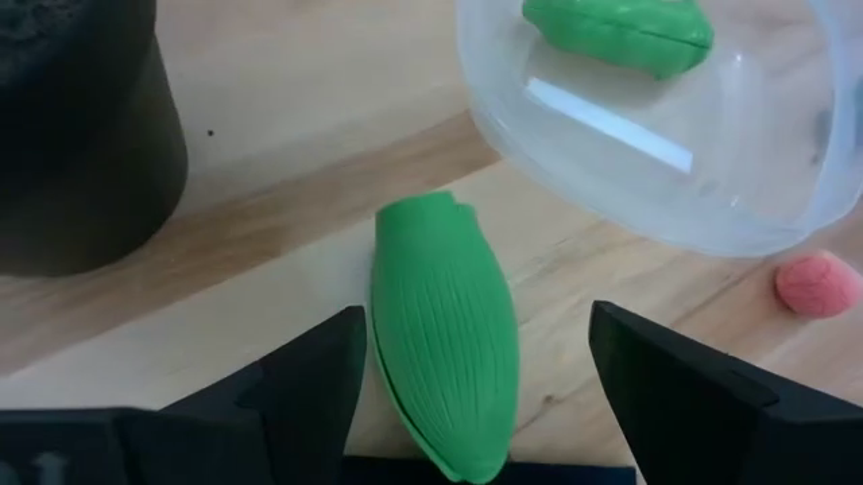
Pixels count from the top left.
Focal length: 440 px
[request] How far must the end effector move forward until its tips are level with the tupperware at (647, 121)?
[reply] 12.5 cm
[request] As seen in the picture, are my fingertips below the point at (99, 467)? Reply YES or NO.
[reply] NO
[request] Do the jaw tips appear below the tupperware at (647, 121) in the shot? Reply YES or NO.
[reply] YES
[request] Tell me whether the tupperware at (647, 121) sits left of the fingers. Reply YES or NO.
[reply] NO
